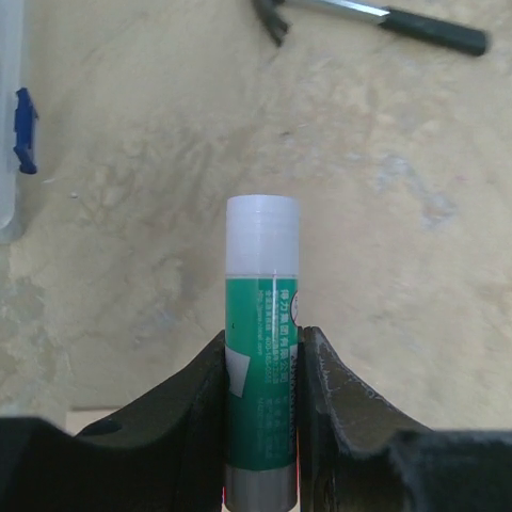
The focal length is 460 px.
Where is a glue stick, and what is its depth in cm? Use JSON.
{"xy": [262, 216], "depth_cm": 11.4}
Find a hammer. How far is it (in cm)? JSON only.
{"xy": [461, 37], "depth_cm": 30.2}
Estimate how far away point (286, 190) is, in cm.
24.9
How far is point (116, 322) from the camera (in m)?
0.207
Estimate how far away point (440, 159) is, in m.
0.287
